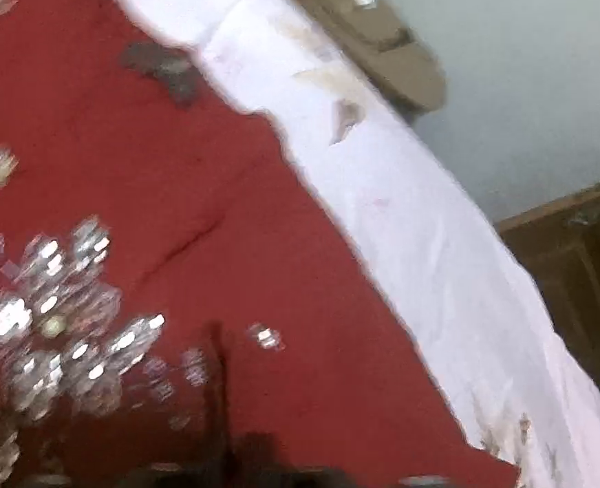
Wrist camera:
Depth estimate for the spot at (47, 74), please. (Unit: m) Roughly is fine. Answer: Along the camera's viewing axis, the spot at (47, 74) is 0.18 m out.
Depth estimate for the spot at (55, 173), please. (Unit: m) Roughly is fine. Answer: Along the camera's viewing axis, the spot at (55, 173) is 0.17 m out.
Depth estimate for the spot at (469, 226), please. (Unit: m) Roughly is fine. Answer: Along the camera's viewing axis, the spot at (469, 226) is 0.53 m out.
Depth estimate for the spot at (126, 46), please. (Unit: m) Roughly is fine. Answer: Along the camera's viewing axis, the spot at (126, 46) is 0.22 m out.
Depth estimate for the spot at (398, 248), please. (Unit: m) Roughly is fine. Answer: Along the camera's viewing axis, the spot at (398, 248) is 0.38 m out.
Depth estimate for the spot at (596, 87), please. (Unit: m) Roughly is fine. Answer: Along the camera's viewing axis, the spot at (596, 87) is 1.06 m out.
